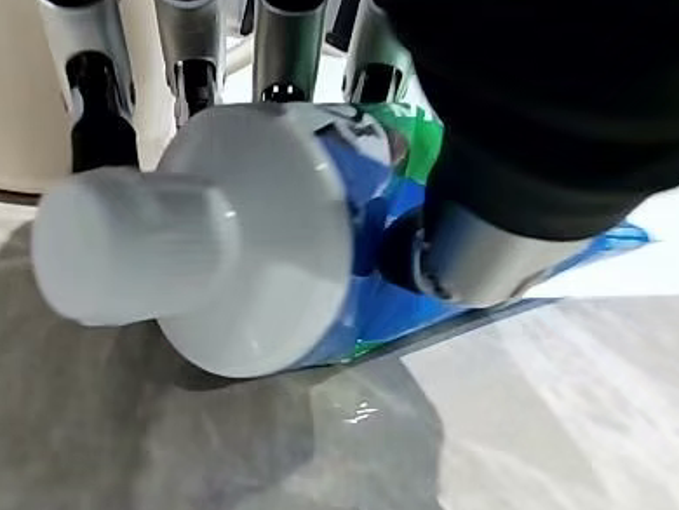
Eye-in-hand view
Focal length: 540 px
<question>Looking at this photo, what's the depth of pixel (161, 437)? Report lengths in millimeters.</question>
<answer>133 mm</answer>
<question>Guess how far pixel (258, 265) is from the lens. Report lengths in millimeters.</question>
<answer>103 mm</answer>
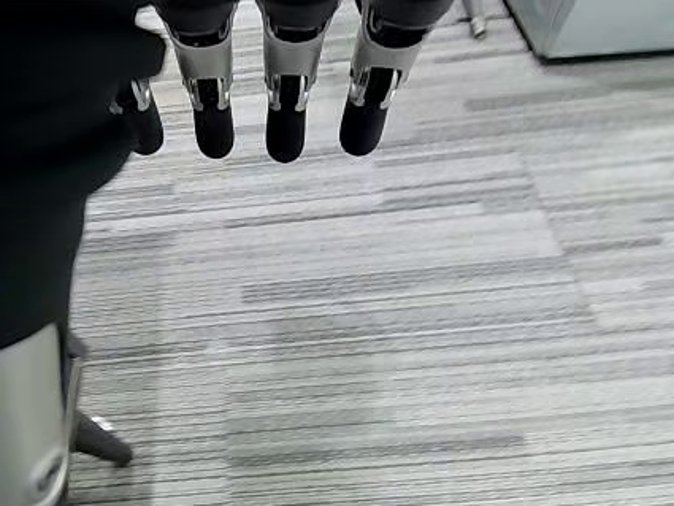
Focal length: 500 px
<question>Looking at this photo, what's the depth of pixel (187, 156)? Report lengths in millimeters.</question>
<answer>789 mm</answer>
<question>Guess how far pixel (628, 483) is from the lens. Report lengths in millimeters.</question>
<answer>590 mm</answer>
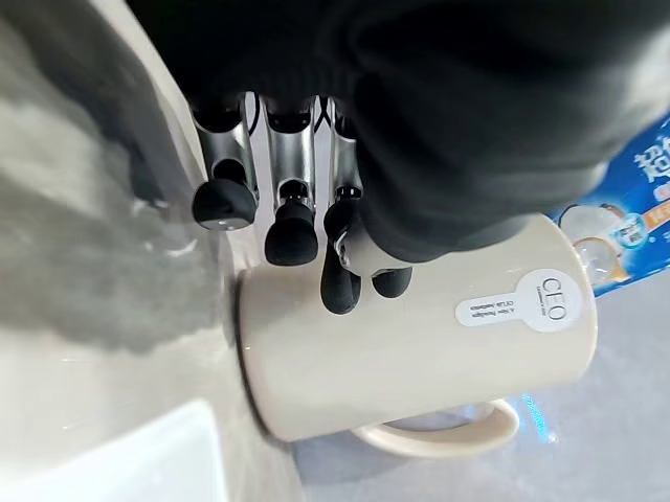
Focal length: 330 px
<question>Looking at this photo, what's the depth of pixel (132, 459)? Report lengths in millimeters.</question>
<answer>69 mm</answer>
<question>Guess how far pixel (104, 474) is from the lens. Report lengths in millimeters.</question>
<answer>61 mm</answer>
